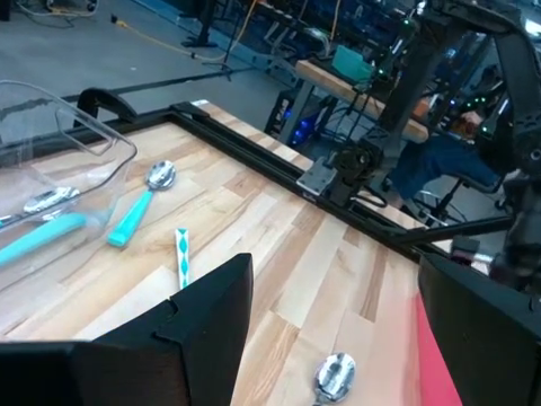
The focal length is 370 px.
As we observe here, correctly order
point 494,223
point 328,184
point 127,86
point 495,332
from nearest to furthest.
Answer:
1. point 495,332
2. point 494,223
3. point 328,184
4. point 127,86

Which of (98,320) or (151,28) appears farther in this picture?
(151,28)

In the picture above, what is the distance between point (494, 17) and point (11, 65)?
2792 mm

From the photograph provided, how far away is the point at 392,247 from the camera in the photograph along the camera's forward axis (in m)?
0.663

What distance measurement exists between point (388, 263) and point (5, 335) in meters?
0.519

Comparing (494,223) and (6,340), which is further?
(494,223)

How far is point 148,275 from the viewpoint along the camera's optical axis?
41.1cm

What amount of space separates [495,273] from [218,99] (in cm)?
313.5

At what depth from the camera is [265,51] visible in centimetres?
466.4

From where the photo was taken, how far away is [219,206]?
56.6cm

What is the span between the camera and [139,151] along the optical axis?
1.999 feet

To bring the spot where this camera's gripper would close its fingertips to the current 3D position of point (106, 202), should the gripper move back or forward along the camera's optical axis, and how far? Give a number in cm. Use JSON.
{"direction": "forward", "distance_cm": 30.0}

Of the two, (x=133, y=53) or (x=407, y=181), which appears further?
(x=133, y=53)

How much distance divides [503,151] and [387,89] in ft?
2.461

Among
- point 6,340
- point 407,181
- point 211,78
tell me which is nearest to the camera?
point 6,340

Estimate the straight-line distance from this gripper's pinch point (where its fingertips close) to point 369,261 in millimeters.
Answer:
521

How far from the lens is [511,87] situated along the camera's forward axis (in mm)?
456

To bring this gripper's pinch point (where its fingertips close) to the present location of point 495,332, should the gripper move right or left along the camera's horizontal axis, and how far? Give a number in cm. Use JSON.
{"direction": "right", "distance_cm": 2.4}

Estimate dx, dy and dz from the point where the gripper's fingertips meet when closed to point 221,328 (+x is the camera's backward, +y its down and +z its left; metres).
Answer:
(0.030, 0.006, 0.030)

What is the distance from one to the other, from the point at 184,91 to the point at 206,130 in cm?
259.1

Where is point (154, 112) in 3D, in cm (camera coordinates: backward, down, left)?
(-70.6, -17.0, 21.4)

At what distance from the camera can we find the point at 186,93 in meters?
3.135

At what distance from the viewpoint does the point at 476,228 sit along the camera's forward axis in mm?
604

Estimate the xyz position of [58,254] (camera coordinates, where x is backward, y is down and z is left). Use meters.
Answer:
(-0.391, 0.053, 0.216)

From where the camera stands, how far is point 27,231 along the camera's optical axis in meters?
0.397

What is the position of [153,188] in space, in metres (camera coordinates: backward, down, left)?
(-0.539, -0.020, 0.165)

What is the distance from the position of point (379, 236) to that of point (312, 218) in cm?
13.4
